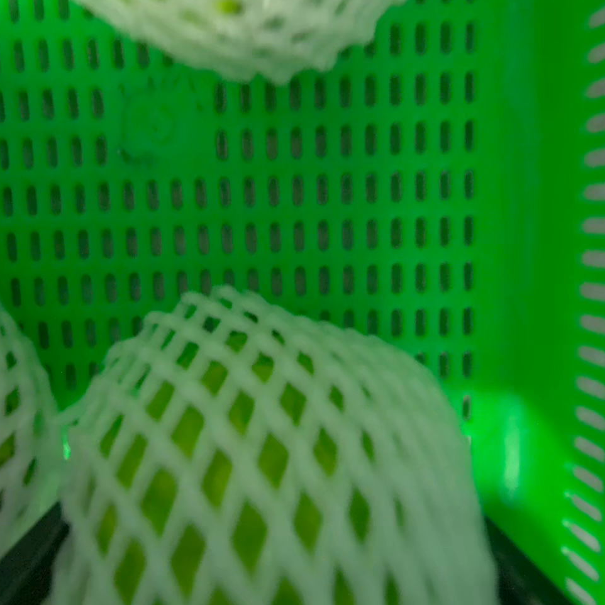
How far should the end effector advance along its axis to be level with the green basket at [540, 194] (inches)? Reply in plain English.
I'd say 1.8 inches.
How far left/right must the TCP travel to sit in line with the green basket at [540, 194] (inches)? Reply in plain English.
3.0 inches right, more or less.
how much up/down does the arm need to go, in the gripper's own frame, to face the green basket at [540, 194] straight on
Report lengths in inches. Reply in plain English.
I'd say 2.1 inches up.
